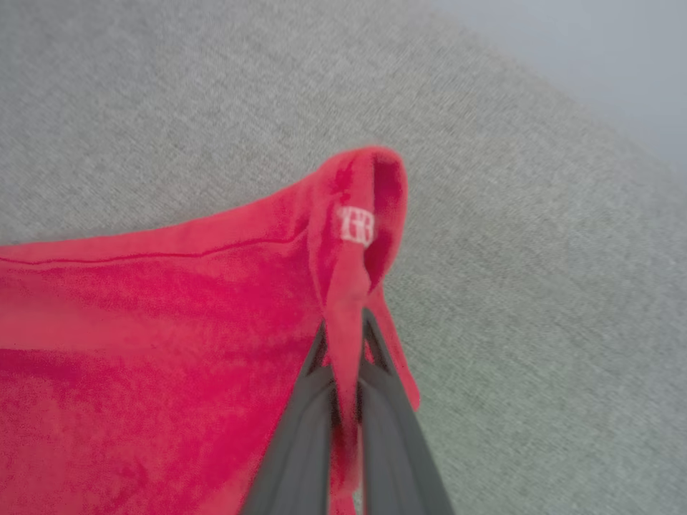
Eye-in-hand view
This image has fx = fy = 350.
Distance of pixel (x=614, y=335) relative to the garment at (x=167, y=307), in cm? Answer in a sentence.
Taking depth into account, the garment at (x=167, y=307) and pixel (x=614, y=335) are 18.3 centimetres apart.
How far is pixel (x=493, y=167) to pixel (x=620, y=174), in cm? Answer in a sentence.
The distance of pixel (x=493, y=167) from pixel (x=620, y=174) is about 6.1 centimetres.
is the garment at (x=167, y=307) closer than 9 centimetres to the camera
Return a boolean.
false
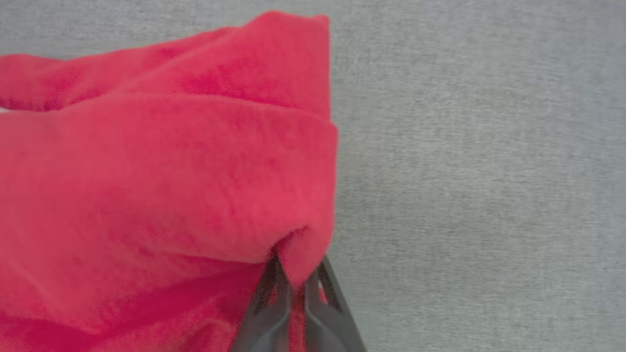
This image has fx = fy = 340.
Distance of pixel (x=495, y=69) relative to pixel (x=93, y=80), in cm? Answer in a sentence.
Taking depth into account, pixel (x=93, y=80) and pixel (x=495, y=69) are 20.0 centimetres apart.
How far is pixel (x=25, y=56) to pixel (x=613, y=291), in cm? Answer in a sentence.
The distance of pixel (x=25, y=56) from pixel (x=613, y=291) is about 30.9 centimetres.
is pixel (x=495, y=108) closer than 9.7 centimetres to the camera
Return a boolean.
false
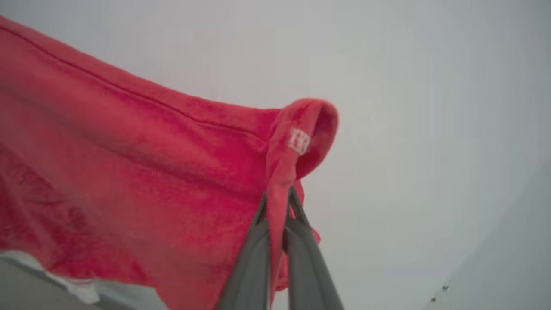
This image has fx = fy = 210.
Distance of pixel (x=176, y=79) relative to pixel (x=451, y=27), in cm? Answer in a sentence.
Taking depth into account, pixel (x=451, y=27) and pixel (x=176, y=79) are 39.6 centimetres apart.
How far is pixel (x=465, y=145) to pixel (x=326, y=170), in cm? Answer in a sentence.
The distance of pixel (x=465, y=145) from pixel (x=326, y=170) is about 20.8 centimetres.
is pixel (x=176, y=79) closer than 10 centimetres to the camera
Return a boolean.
false
